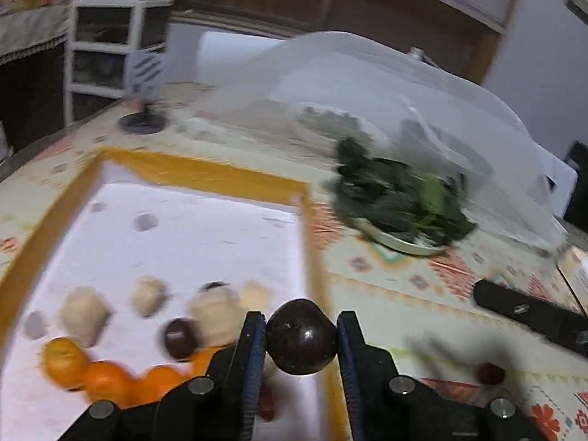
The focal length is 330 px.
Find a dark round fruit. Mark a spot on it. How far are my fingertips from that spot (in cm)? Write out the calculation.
Where the fingertips would meet: at (301, 321), depth ≈ 13.1 cm
Dark round fruit: at (300, 335), depth ≈ 11.1 cm
Ahead = object depth − fingertip depth = 11.1 − 13.1 = -2.0 cm
Right of the fingertips ≈ 0.0 cm
Down from the fingertips ≈ 0.0 cm
Distance = √(ahead² + right² + down²) = √((-2.0)² + 0.0² + 0.0²) = 2.0 cm
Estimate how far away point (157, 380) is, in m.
0.158
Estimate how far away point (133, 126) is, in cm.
43.4
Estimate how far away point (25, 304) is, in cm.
18.3
